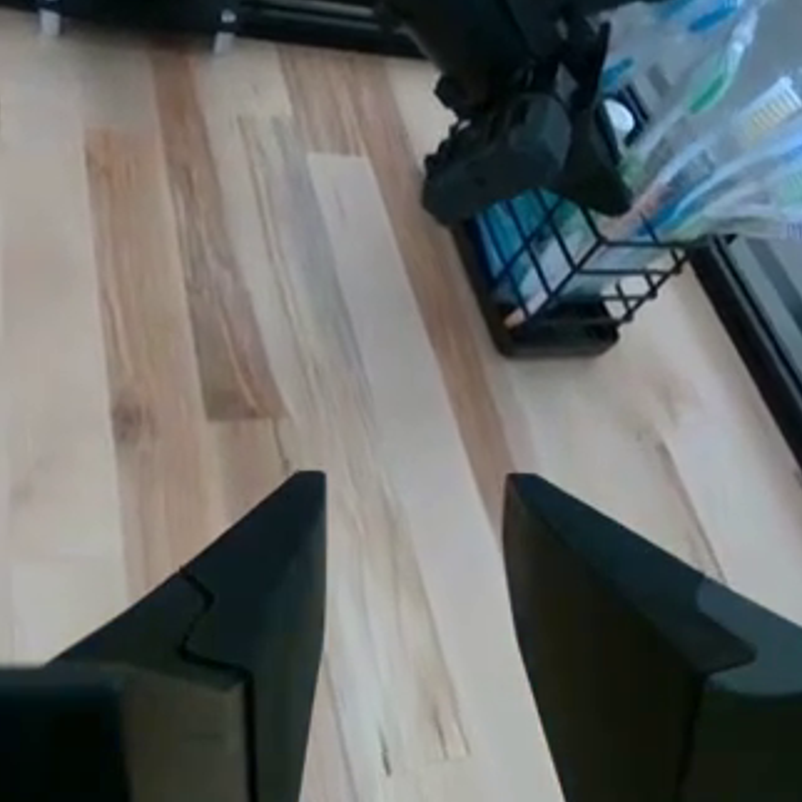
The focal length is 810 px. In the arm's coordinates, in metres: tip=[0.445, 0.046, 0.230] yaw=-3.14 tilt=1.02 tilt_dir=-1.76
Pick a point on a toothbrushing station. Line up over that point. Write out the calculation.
Toothbrushing station: pixel (576, 265)
Going straight down, the gripper lands at: (175, 785)
Offset right in the picture ≈ 0.160 m
Offset up in the picture ≈ 0.229 m
Picture right, in the arm's axes = (cos(yaw), sin(yaw)) = (cos(-3.14), sin(-3.14)) = (-1.000, -0.002)
Picture up, in the arm's axes = (-sin(yaw), cos(yaw)) = (0.002, -1.000)
Move = offset right × picture right + offset up × picture up = 0.160 × (-1.000, -0.002) + 0.229 × (0.002, -1.000) = (-0.160, -0.229) m
Goal = tip + move = (0.445, 0.046) + (-0.160, -0.229) = (0.285, -0.183) m
Distance to move = √((-0.160)² + (-0.229)²) = 0.279 m
Lined up before the move (within 0.02 m)? 0.279 ≥ 0.02, so no
